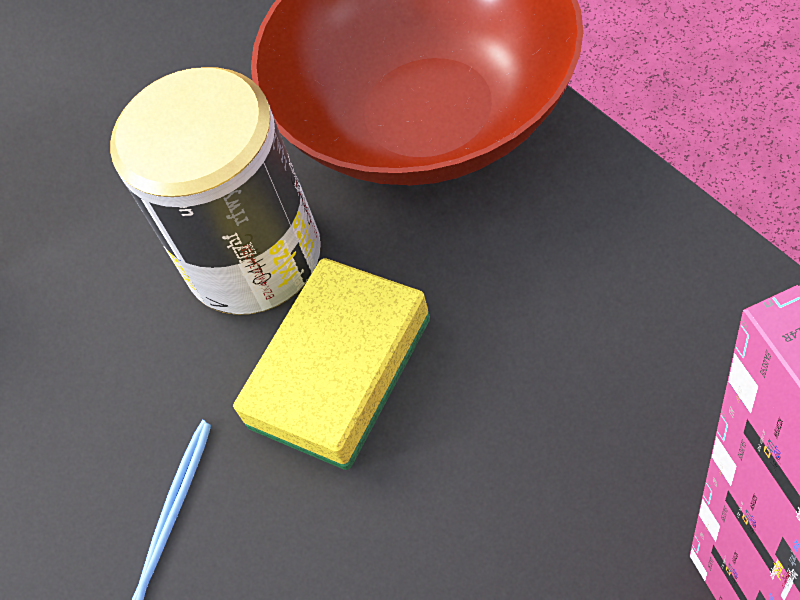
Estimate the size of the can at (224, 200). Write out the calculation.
True size ≈ 12.5 cm
Edge pixels: (163, 77), (277, 305)
Apparent size = √((277 − 163)² + (305 − 77)²) = 255 px
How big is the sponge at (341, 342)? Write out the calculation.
True size ≈ 9.1 cm
Edge pixels: (287, 445), (377, 276)
Apparent size = √((377 − 287)² + (445 − 276)²) = 191 px
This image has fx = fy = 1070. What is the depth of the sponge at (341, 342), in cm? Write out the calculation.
Depth = focal length × true size ÷ apparent size = 1070 × 9.1 ÷ 191 = 51.0 cm
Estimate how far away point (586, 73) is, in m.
1.740
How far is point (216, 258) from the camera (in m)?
0.504
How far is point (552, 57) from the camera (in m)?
0.571
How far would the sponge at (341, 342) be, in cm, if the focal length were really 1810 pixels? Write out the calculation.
Depth = focal length × true size ÷ apparent size = 1810 × 9.1 ÷ 191 = 86.2 cm
